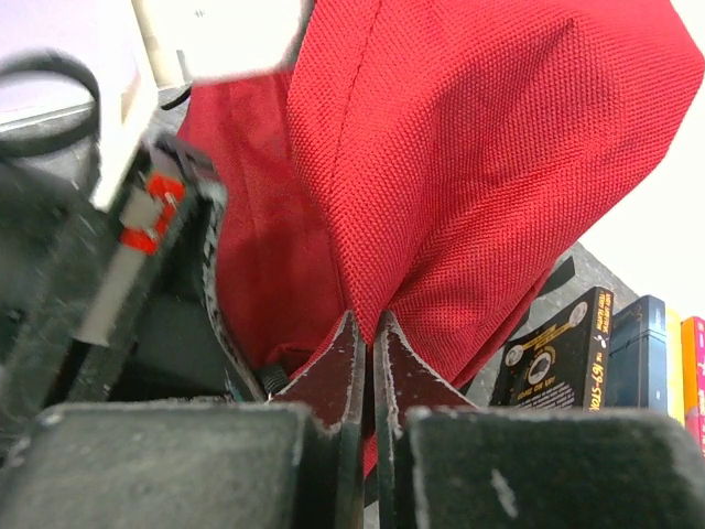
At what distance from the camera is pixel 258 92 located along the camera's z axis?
27.7cm

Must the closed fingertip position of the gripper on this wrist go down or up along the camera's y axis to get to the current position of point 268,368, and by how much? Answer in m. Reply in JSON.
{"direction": "down", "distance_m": 0.028}

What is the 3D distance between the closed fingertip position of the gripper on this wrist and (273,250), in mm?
106

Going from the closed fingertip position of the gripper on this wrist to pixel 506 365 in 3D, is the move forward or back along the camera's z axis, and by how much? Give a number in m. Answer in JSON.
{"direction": "forward", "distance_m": 0.308}

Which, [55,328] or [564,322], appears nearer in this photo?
[55,328]

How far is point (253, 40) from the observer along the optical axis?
4.72 inches

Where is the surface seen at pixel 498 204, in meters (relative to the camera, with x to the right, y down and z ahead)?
(0.042, -0.017, 0.134)

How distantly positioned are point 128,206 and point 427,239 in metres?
0.079

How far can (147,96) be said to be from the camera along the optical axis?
110 millimetres

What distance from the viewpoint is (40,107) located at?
532 mm

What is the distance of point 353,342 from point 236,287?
132 mm

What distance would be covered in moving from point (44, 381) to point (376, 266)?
0.283ft

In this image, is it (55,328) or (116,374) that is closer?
(55,328)

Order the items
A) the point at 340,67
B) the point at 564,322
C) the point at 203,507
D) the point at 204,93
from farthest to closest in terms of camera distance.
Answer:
the point at 564,322
the point at 204,93
the point at 340,67
the point at 203,507

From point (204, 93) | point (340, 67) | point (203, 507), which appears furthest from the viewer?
point (204, 93)

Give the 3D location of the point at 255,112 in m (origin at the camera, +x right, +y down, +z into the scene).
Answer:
(-0.054, -0.085, 0.271)

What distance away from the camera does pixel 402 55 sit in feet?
0.376

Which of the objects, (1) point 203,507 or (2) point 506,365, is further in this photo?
(2) point 506,365

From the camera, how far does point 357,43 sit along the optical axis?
0.380 feet

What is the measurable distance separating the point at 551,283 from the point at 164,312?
48.2 centimetres

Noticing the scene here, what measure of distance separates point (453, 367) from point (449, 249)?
4.3cm

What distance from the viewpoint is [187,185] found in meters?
0.128

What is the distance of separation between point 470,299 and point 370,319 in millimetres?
38

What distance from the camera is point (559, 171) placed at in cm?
13.0

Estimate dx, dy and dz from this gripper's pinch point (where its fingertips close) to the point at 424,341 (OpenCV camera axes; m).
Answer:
(0.016, 0.006, -0.004)

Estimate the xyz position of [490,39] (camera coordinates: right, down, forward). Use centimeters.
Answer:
(3.4, -5.5, 11.3)

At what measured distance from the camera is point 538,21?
11.5cm
